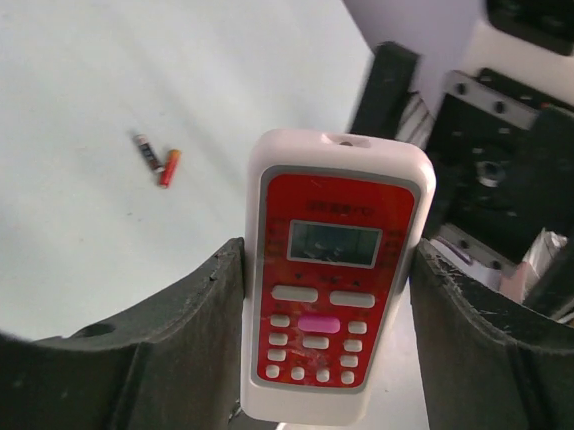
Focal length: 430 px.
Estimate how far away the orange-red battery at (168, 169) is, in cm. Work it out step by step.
Actual size ~ 4.3 cm
Endpoints: (162, 187), (176, 150)
Apparent size = sqrt((176 - 162)**2 + (187 - 150)**2) = 40 px
Distance = focal length * actual size / apparent size = 430 * 4.3 / 40 = 46.2 cm
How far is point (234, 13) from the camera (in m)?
0.558
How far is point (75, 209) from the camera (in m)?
0.390
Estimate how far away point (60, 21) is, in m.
0.407
